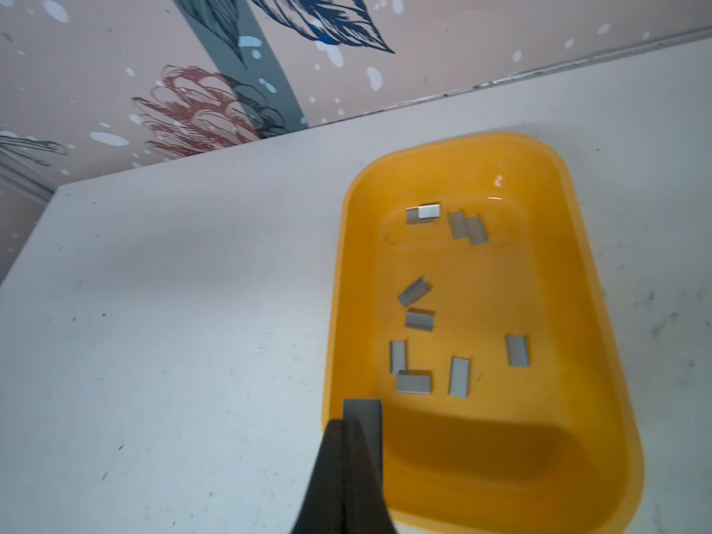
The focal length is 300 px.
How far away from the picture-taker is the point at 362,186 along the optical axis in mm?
267

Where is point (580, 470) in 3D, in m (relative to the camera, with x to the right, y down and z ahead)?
(0.124, 0.106, 0.174)

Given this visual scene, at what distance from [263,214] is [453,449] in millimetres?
308

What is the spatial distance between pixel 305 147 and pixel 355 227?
19.6 centimetres

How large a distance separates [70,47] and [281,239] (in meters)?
0.382

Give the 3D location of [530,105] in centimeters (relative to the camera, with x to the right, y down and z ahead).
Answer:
(18.1, -15.8, 31.8)

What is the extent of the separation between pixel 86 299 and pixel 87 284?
0.091ft

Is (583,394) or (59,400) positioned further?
(59,400)

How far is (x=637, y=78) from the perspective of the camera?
293mm

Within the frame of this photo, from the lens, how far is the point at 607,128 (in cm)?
28.2

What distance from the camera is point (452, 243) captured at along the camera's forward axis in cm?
28.0

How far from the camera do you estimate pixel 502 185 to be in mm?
269

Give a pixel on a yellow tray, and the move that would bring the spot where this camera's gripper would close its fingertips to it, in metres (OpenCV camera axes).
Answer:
[472, 508], offset (0.070, 0.078, 0.078)

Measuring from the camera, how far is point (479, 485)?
0.203 meters

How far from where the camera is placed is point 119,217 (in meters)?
0.482

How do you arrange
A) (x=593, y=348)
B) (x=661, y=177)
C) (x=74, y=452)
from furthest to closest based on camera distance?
1. (x=74, y=452)
2. (x=661, y=177)
3. (x=593, y=348)

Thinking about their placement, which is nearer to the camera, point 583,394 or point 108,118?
point 583,394

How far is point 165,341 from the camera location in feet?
1.136
